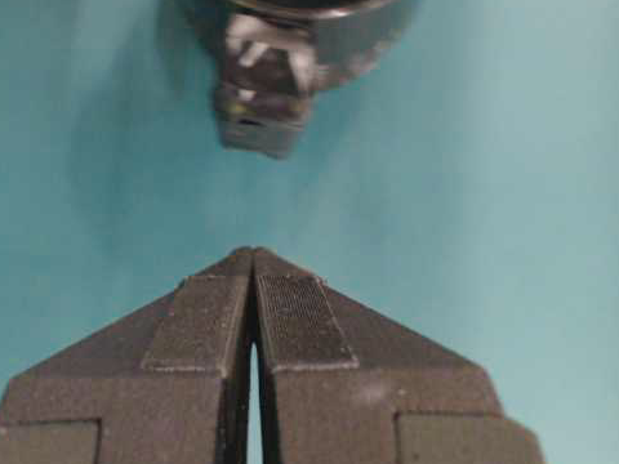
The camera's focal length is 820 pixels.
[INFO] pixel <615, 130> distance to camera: 24 centimetres
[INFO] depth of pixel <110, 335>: 11 centimetres
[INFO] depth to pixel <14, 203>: 23 centimetres
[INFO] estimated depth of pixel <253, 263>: 15 centimetres
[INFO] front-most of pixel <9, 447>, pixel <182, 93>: Pixel <9, 447>
